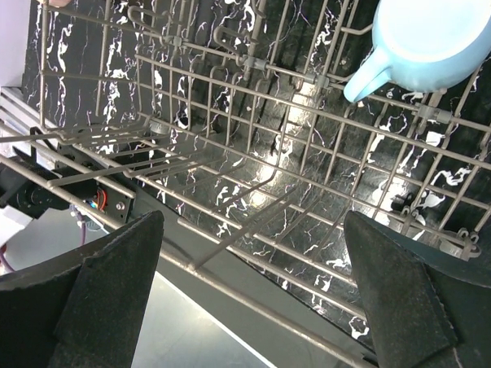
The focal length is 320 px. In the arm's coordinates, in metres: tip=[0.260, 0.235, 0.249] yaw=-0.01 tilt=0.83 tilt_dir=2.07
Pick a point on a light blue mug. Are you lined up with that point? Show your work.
Light blue mug: pixel (436, 25)
Where the gripper would land, going straight down: (352, 162)
Offset right in the image ≈ 0.071 m
Offset up in the image ≈ 0.097 m
Image right, in the arm's axes = (cos(yaw), sin(yaw)) = (cos(-0.01), sin(-0.01)) = (1.000, -0.010)
Image up, in the arm's axes = (-sin(yaw), cos(yaw)) = (0.010, 1.000)
Move = offset right × image right + offset up × image up = 0.071 × (1.000, -0.010) + 0.097 × (0.010, 1.000) = (0.072, 0.096) m
New position = tip + move = (0.260, 0.235) + (0.072, 0.096) = (0.332, 0.331) m
Length of the move = √(0.072² + 0.096²) = 0.120 m
Lined up (within 0.02 m)? 0.120 ≥ 0.02, so no
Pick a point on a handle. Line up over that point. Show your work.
Handle: pixel (373, 74)
Where the gripper would land, going straight down: (352, 162)
Offset right in the image ≈ 0.035 m
Offset up in the image ≈ 0.075 m
Image right, in the arm's axes = (cos(yaw), sin(yaw)) = (cos(-0.01), sin(-0.01)) = (1.000, -0.010)
Image up, in the arm's axes = (-sin(yaw), cos(yaw)) = (0.010, 1.000)
Move = offset right × image right + offset up × image up = 0.035 × (1.000, -0.010) + 0.075 × (0.010, 1.000) = (0.036, 0.075) m
New position = tip + move = (0.260, 0.235) + (0.036, 0.075) = (0.296, 0.310) m
Length of the move = √(0.036² + 0.075²) = 0.083 m
Already lined up (within 0.02 m)? 0.083 ≥ 0.02, so no
